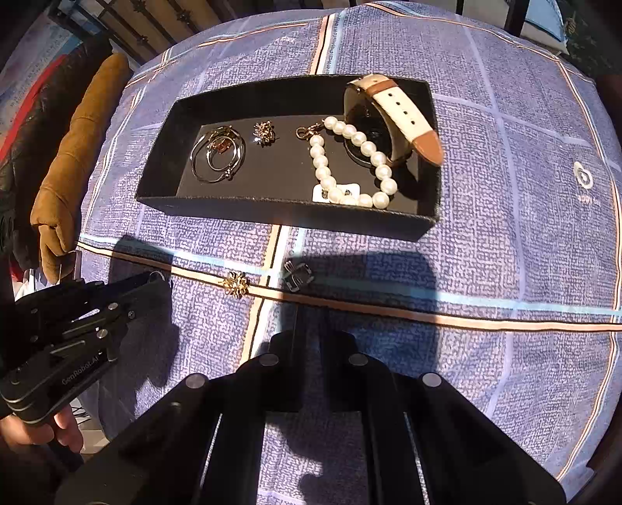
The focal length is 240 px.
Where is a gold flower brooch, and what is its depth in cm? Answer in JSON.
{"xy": [236, 284], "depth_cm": 15.2}
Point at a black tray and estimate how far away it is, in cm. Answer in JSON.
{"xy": [271, 212], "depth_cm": 13.1}
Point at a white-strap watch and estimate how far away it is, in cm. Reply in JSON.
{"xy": [393, 113], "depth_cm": 9.1}
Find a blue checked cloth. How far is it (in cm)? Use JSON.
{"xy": [505, 233], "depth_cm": 11.3}
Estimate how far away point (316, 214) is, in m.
0.120
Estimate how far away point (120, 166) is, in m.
0.215
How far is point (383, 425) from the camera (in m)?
0.050
